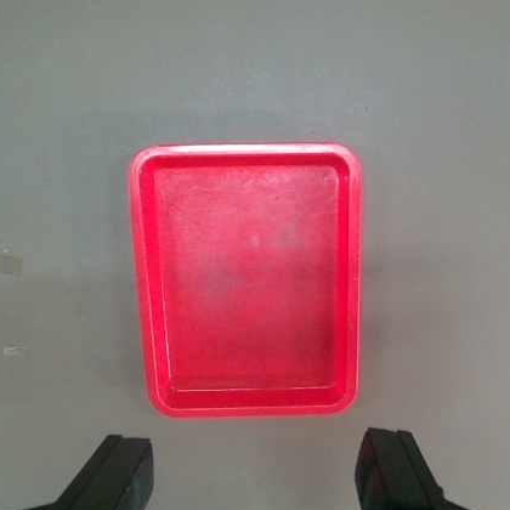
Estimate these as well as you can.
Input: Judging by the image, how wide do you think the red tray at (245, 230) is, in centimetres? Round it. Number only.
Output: 26
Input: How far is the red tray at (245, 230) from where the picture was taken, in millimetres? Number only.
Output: 573
